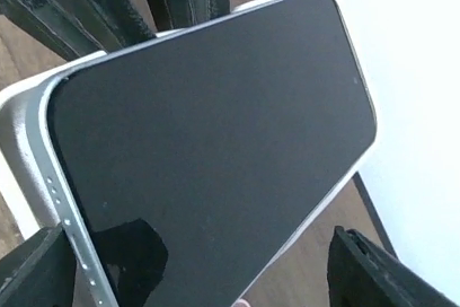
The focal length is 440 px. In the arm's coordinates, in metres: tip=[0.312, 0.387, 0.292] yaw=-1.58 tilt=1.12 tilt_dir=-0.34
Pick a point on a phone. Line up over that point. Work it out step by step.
Phone: at (187, 150)
Spot straight below the gripper: (186, 264)
Gap right in the picture ≈ -0.004 m
Gap up in the picture ≈ 0.026 m
Picture right, in the arm's axes = (cos(yaw), sin(yaw)) = (cos(-1.58), sin(-1.58)) = (-0.009, -1.000)
Picture up, in the arm's axes = (-sin(yaw), cos(yaw)) = (1.000, -0.009)
Move = gap right × picture right + gap up × picture up = -0.004 × (-0.009, -1.000) + 0.026 × (1.000, -0.009) = (0.026, 0.004) m
Target = tip + move = (0.312, 0.387) + (0.026, 0.004) = (0.338, 0.391) m
Length of the move = √(0.026² + 0.004²) = 0.026 m
Lined up to begin with (within 0.02 m)? 0.026 ≥ 0.02, so no
